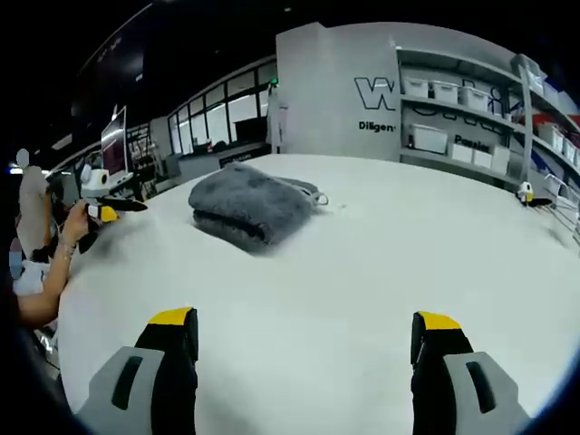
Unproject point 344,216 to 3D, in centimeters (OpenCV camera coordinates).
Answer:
(8.0, -1.8, 34.2)

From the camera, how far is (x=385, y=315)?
6.16 inches

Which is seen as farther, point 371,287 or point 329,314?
point 371,287

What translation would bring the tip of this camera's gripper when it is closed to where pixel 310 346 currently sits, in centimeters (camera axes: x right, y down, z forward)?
(-0.3, 4.6, 1.1)

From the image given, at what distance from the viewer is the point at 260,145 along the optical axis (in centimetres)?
247.1

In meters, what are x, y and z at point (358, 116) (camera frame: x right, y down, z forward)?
(0.762, -1.442, 2.151)

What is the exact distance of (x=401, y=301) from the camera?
0.168 m

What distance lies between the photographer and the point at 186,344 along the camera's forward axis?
0.202 ft

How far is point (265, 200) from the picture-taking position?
0.941 ft

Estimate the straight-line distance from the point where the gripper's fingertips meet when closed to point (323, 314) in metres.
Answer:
0.050

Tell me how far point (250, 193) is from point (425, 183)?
1.742ft

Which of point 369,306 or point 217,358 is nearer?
point 217,358

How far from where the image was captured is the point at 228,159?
2148 mm

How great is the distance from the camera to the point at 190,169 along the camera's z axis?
2.426 m

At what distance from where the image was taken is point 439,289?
6.67 inches

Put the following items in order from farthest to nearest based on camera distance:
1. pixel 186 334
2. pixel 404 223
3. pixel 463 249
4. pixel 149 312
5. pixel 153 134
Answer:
pixel 153 134 → pixel 404 223 → pixel 463 249 → pixel 149 312 → pixel 186 334

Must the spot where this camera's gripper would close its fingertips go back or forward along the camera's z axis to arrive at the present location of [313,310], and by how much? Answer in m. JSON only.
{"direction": "forward", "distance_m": 0.046}

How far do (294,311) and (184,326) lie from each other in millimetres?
121

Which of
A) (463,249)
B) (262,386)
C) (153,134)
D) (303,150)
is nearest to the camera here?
(262,386)

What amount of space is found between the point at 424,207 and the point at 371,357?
355 millimetres

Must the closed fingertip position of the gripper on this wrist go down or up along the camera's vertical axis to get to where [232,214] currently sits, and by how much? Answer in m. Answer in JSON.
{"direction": "up", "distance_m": 0.072}

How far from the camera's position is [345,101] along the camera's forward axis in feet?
6.930

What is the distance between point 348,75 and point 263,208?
8.642ft

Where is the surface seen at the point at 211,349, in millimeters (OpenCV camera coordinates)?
(-80, 111, 133)

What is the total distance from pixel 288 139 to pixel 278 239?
8.826ft

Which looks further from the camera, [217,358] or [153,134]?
[153,134]

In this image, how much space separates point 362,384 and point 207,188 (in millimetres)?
357
